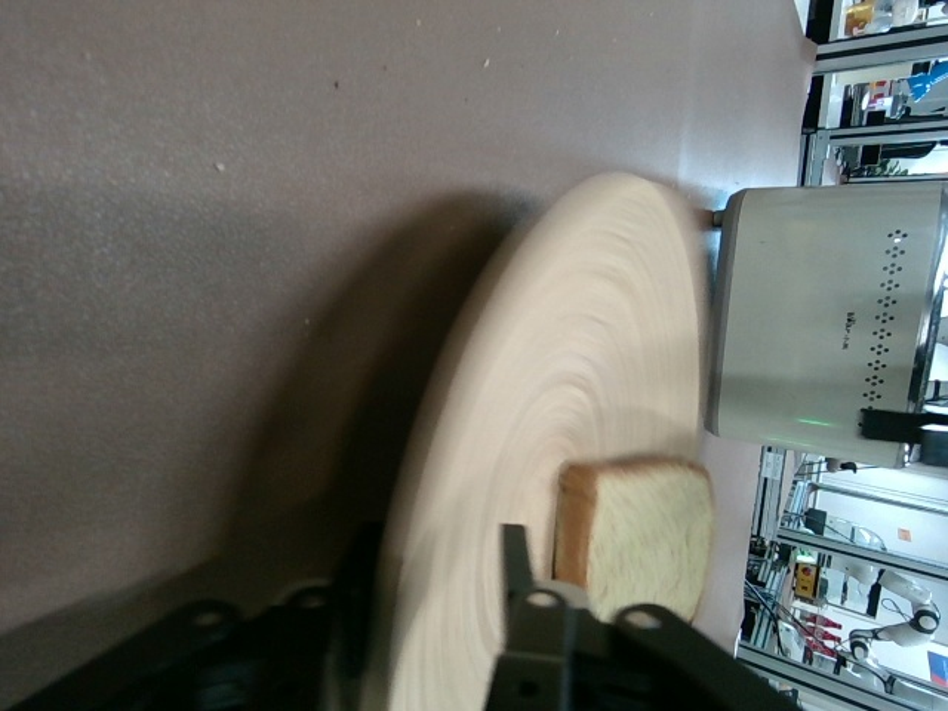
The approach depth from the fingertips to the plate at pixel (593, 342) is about 0.10 m.
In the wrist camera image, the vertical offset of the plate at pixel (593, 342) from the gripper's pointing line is 0.06 m up.
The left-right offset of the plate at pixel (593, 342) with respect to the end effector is 0.06 m to the right.
